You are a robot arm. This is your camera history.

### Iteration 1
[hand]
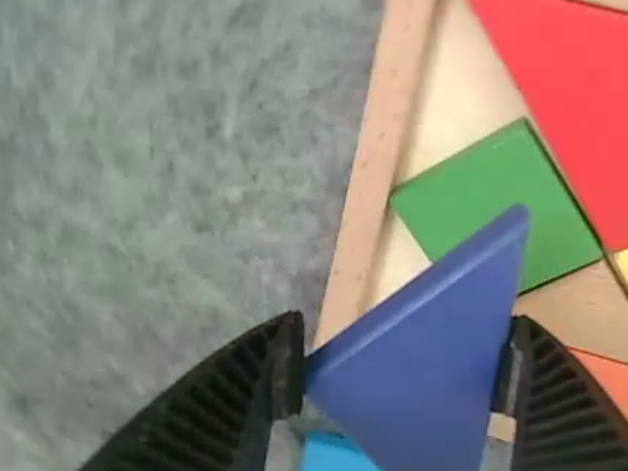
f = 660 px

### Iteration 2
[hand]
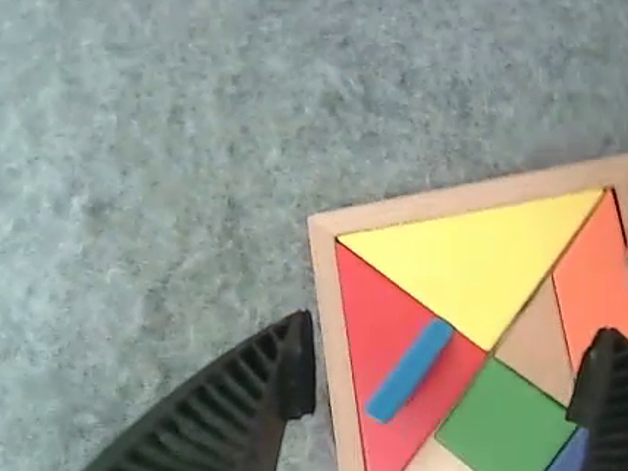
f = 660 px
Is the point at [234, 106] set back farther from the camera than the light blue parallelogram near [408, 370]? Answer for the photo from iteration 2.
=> yes
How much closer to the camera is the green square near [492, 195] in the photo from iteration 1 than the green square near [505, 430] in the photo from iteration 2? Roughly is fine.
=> 3 inches
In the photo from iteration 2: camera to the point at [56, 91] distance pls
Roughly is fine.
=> 12 inches
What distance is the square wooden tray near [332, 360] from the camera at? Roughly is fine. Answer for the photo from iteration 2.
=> 10 inches
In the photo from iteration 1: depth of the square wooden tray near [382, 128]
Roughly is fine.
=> 6 inches
